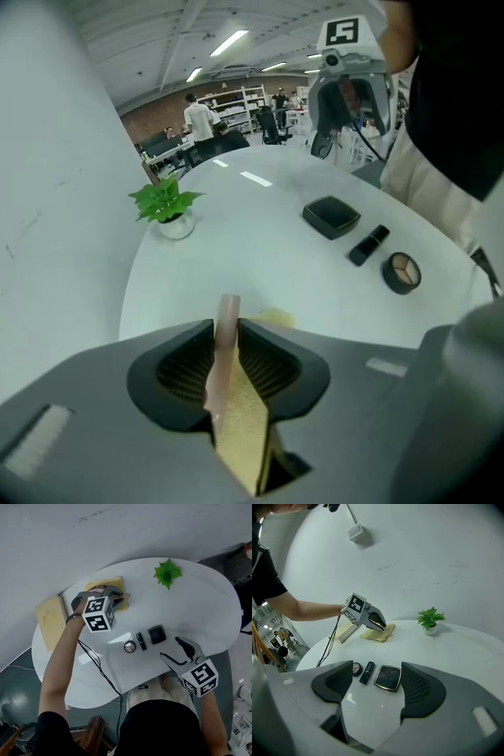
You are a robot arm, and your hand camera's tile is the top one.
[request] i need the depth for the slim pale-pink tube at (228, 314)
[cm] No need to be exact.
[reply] It's 12 centimeters away.
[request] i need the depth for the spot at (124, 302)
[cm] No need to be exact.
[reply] It's 17 centimeters away.
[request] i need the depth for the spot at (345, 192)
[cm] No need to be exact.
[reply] It's 27 centimeters away.
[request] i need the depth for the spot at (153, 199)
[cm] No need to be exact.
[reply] It's 17 centimeters away.
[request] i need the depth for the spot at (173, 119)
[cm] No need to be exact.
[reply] It's 329 centimeters away.
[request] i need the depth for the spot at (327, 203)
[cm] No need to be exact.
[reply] It's 22 centimeters away.
